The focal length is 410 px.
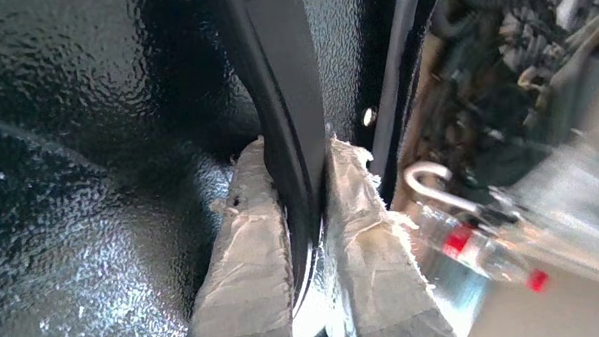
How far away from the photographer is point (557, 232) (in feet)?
1.92

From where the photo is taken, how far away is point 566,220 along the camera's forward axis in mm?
577

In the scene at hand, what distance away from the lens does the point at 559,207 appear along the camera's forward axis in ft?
1.91

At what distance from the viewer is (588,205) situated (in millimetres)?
569

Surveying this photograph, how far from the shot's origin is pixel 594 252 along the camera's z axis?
587 mm
